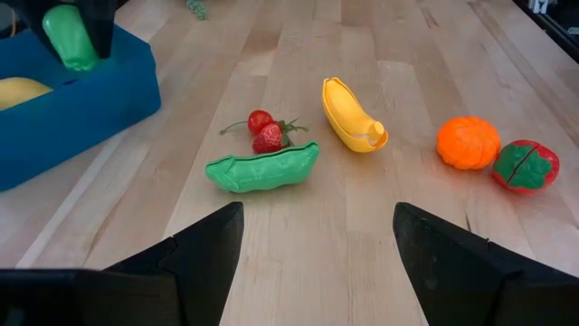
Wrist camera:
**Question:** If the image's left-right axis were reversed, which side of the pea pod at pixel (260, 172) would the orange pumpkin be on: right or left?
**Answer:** left

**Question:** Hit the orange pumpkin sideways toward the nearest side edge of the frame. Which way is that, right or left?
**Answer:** right

